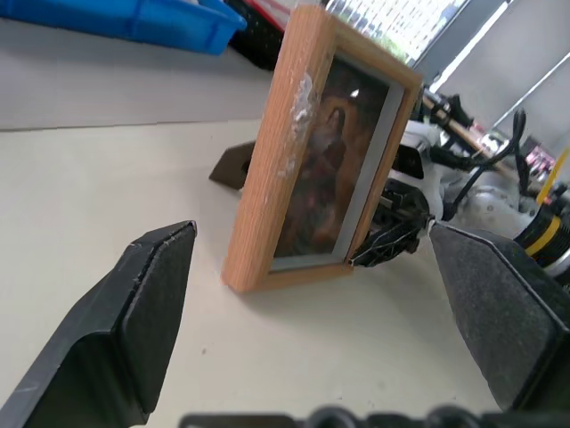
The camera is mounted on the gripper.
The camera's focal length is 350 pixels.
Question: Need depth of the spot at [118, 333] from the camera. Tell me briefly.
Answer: The distance between the lens and the spot at [118, 333] is 6.0 centimetres.

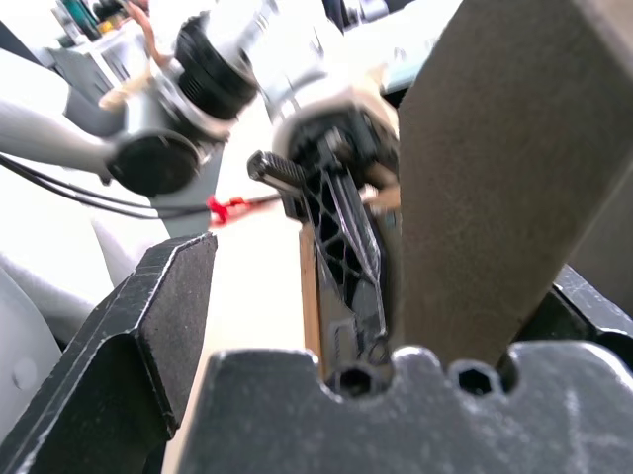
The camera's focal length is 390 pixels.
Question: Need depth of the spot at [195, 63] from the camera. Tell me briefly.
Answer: The distance between the lens and the spot at [195, 63] is 24.2 centimetres.

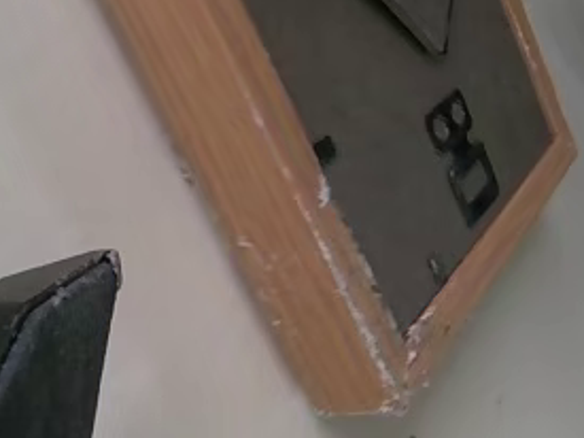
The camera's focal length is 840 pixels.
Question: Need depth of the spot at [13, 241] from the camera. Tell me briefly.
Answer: The distance between the lens and the spot at [13, 241] is 13.1 centimetres.

